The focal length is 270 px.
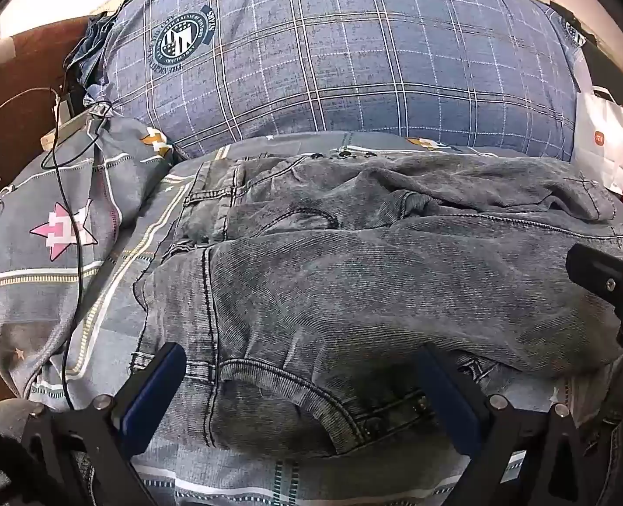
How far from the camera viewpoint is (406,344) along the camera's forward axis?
129mm

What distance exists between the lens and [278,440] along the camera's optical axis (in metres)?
0.123

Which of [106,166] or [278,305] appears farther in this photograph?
[106,166]

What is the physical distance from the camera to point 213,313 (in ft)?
0.551

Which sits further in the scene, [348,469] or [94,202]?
[94,202]

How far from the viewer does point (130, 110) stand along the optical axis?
413 millimetres

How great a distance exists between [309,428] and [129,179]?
412mm

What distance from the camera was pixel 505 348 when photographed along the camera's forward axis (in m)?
0.129

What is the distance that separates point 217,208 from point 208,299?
0.129 meters

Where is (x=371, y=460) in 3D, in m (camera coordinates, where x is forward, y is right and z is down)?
(0.115, 0.036, 0.116)

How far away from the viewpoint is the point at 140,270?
0.771 ft

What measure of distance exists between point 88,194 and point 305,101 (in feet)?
1.260

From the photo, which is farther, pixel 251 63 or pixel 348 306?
pixel 251 63

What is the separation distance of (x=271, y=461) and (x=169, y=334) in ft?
0.354

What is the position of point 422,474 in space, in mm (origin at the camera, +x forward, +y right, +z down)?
(104, 66, 125)

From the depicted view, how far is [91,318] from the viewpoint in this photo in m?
0.195

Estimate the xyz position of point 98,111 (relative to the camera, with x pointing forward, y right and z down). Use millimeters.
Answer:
(397, -470, -330)

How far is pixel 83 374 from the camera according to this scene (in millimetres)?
156

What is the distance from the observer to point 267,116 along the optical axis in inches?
17.35

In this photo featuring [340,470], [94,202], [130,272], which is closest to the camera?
[340,470]

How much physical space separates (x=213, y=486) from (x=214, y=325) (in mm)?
108

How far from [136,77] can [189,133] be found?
0.647 feet

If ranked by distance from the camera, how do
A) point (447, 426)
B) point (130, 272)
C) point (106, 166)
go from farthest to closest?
1. point (106, 166)
2. point (130, 272)
3. point (447, 426)
